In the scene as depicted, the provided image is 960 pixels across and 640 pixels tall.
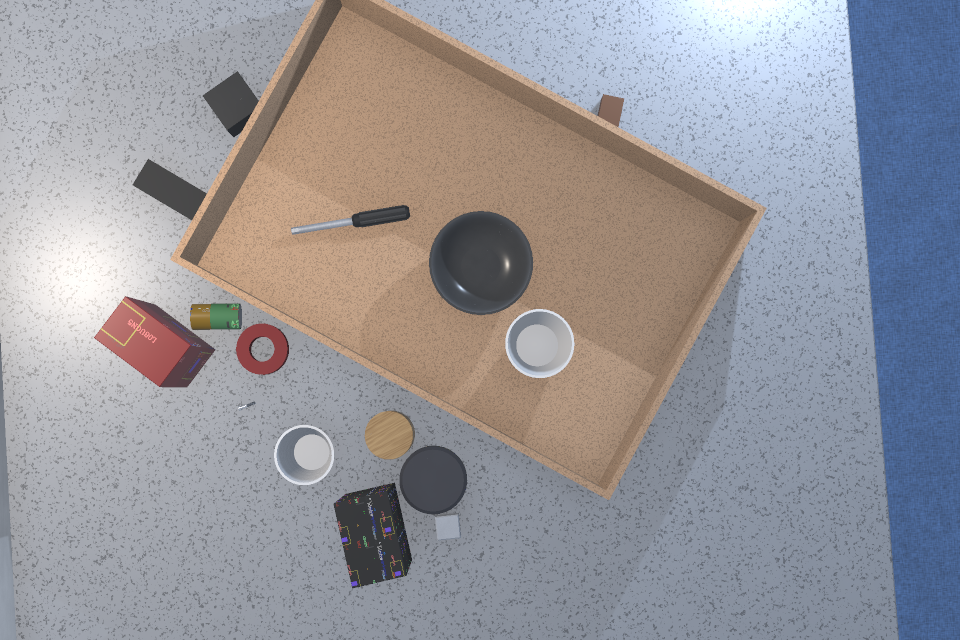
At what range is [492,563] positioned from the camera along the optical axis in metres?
1.896

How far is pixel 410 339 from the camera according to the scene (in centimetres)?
190.6

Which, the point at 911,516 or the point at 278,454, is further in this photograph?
the point at 911,516

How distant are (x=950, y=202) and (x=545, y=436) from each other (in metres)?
1.223

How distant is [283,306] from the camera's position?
1907 mm

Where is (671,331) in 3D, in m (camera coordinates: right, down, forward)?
(0.245, 0.015, 1.909)

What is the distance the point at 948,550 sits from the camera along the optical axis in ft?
8.958

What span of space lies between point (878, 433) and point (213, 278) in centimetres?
86.0

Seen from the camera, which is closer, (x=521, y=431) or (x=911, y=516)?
(x=521, y=431)

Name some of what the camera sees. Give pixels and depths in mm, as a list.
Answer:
- cube (448, 526): 1868 mm
- block (611, 109): 1890 mm

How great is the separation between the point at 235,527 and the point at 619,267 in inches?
23.27

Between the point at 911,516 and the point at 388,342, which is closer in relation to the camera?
the point at 388,342

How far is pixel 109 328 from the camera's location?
173.7 centimetres

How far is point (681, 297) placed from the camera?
191.1cm

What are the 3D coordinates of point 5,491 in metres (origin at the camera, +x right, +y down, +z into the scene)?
(-0.599, 0.217, 1.883)

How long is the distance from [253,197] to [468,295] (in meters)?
0.304

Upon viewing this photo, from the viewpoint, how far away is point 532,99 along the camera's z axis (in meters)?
1.864

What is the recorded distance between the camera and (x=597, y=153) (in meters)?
1.919
